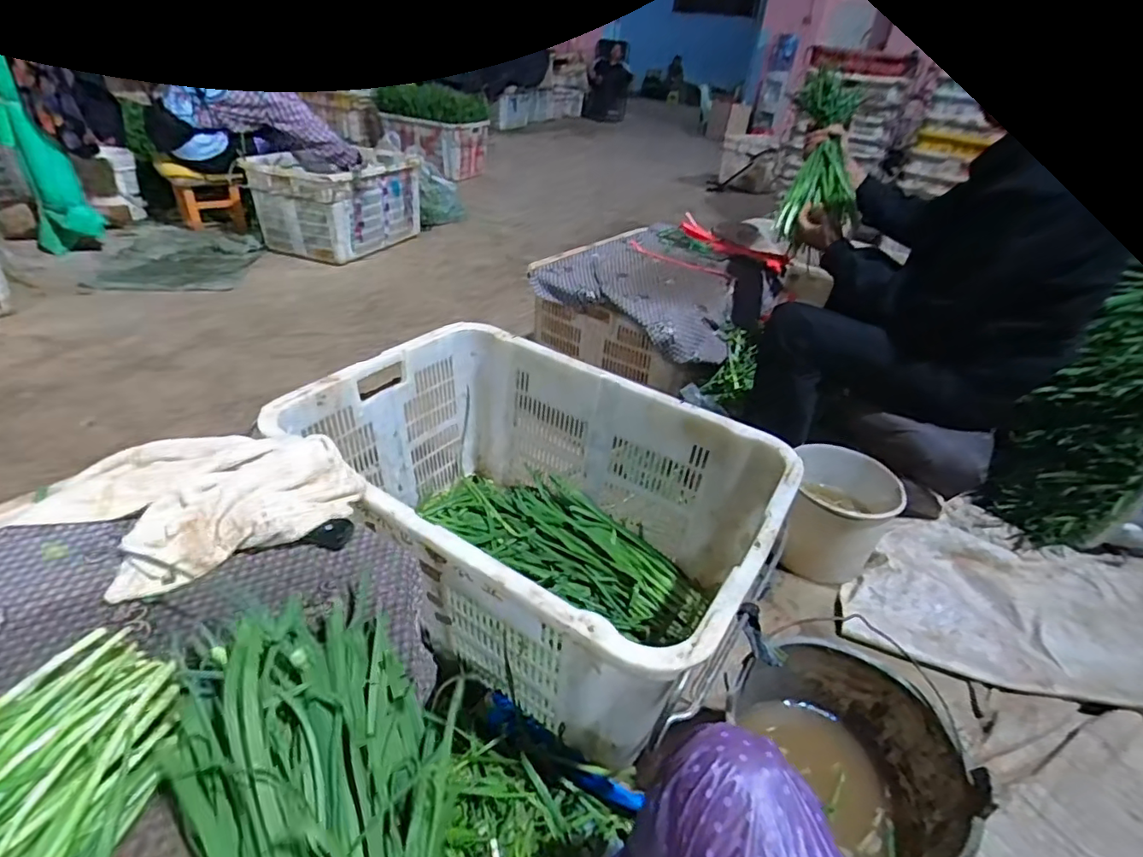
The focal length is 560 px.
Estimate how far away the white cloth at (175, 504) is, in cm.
60.7
